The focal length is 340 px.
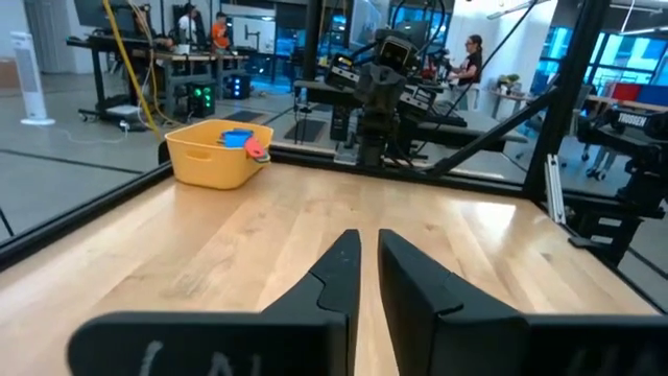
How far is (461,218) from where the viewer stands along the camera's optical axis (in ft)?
1.98

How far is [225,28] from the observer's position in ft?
15.57

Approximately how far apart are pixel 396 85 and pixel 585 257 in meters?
0.40

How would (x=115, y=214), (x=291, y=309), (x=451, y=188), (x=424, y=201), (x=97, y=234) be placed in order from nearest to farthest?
(x=291, y=309) → (x=97, y=234) → (x=115, y=214) → (x=424, y=201) → (x=451, y=188)

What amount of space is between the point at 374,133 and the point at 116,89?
5.06m

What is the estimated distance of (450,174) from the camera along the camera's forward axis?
79.0 centimetres

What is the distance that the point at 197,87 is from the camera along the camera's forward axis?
4168 millimetres

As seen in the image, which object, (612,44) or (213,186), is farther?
(612,44)

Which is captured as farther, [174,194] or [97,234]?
[174,194]

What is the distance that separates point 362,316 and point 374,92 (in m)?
0.34

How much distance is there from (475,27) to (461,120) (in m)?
3.88

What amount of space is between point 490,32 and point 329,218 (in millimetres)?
4648

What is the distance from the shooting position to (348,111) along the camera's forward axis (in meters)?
1.17

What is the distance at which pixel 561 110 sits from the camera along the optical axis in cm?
68.1

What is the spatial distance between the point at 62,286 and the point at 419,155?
2.501ft

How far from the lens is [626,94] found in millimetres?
3570

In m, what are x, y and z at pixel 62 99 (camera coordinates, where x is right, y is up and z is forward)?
(-4.115, 1.374, 5.006)

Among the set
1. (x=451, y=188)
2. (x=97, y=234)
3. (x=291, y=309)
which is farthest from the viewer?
(x=451, y=188)

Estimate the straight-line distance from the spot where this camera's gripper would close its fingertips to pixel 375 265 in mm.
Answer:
331

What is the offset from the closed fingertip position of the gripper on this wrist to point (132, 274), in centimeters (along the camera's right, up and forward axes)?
(-23.0, -6.9, 25.0)

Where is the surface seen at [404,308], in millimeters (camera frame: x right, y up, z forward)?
(16, -27, 79)

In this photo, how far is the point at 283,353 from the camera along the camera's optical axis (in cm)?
3.6

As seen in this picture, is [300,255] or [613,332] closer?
[613,332]

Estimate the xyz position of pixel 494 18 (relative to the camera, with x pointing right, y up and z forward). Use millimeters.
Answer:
(1965, 2163, 4186)

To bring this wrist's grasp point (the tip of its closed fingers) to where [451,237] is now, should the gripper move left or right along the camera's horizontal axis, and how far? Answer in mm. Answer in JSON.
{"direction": "right", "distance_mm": 170}

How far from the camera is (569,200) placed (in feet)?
2.46

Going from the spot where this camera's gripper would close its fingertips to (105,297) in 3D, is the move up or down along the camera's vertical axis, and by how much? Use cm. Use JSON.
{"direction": "down", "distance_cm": 8.3}
